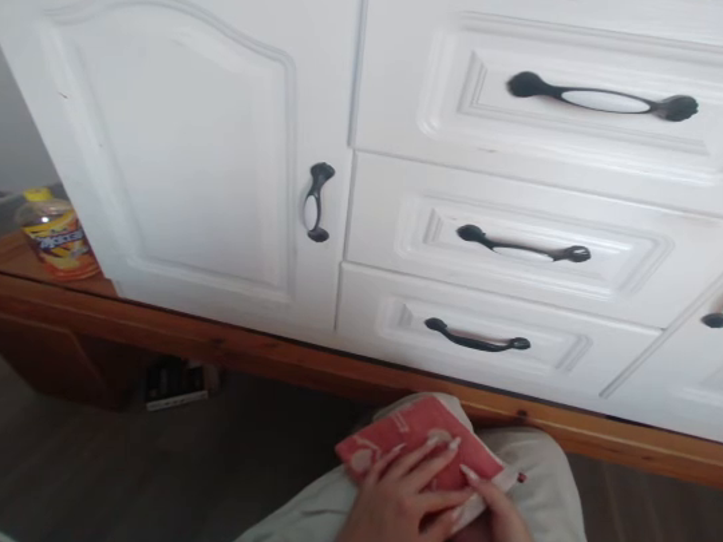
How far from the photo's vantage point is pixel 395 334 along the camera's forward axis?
0.649m

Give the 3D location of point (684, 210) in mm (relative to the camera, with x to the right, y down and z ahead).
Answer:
(289, -69, 332)

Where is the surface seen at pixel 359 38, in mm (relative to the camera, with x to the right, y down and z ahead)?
(-4, -249, 300)

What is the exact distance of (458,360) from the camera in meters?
0.652

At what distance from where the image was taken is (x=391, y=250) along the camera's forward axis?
0.502 metres

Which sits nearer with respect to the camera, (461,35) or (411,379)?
(461,35)

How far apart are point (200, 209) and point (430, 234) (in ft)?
1.007

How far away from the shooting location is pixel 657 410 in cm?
61.5

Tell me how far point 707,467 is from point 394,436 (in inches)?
20.16

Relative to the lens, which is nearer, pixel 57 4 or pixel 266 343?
pixel 57 4

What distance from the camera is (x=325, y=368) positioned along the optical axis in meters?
0.722

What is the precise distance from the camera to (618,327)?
49.0 centimetres

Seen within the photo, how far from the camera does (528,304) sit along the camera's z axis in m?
0.499

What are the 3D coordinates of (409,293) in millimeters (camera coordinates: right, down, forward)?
(64, 37, 559)

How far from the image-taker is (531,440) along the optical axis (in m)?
0.649

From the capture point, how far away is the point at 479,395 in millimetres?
697

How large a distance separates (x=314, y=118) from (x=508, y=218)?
235 mm

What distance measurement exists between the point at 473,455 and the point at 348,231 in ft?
1.212

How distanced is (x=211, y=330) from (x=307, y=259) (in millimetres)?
324

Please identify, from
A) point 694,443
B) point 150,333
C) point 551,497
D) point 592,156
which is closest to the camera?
point 592,156

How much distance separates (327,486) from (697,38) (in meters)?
0.663

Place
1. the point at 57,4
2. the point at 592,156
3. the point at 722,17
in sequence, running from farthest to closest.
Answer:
the point at 57,4 > the point at 592,156 > the point at 722,17
